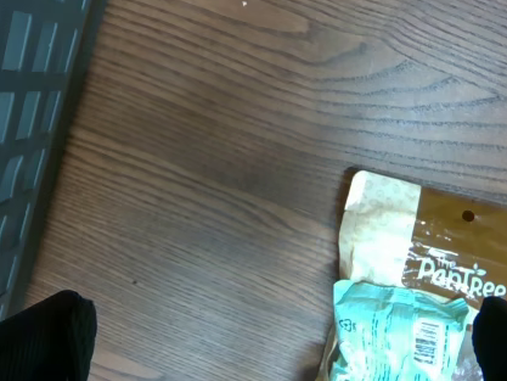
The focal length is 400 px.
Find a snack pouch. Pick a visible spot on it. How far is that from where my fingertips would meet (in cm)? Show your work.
Where the fingertips would meet: at (274, 315), depth ~ 9.5 cm
Snack pouch: at (400, 330), depth ~ 23.6 cm
Forward = object depth - fingertip depth = 23.6 - 9.5 = 14.1 cm
Right of the fingertips ~ 7.4 cm
Down from the fingertips ~ 5.9 cm
Distance = sqrt(forward**2 + right**2 + down**2) = sqrt(14.1**2 + 7.4**2 + 5.9**2) = 17.0 cm
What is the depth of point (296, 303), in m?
0.290
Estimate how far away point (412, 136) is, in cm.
26.3
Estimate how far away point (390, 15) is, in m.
0.251
